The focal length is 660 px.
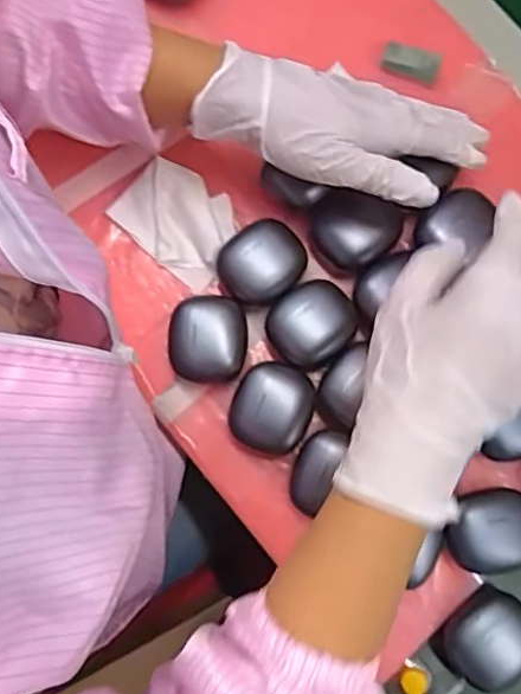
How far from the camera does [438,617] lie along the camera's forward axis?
1.348 ft

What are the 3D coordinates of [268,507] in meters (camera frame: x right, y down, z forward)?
(0.005, 0.106, 0.429)

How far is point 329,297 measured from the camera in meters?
0.432

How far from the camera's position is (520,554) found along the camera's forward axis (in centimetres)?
40.1

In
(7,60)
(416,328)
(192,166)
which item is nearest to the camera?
(416,328)

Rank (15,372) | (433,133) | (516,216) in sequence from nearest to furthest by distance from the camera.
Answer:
(15,372), (516,216), (433,133)

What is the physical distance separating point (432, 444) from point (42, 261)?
18.4cm

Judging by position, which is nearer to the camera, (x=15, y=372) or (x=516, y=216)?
(x=15, y=372)

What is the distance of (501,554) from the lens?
15.73 inches

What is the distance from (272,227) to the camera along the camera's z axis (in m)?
0.438

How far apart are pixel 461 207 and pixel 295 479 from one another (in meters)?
0.211

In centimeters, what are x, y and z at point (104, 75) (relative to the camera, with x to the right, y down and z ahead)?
(-8.5, -14.8, 36.6)

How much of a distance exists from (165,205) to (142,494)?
228mm

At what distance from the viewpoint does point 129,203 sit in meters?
0.455

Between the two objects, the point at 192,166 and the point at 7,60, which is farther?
the point at 192,166

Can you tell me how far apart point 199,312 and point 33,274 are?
0.175 meters

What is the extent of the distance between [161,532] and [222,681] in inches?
4.58

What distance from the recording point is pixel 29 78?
37.1 centimetres

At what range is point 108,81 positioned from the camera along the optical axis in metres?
0.368

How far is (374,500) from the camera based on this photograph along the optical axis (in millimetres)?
291

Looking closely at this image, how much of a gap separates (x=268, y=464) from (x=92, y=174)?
9.35 inches

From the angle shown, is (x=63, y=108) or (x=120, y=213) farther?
(x=120, y=213)

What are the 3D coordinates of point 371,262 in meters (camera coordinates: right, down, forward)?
(0.074, -0.056, 0.442)
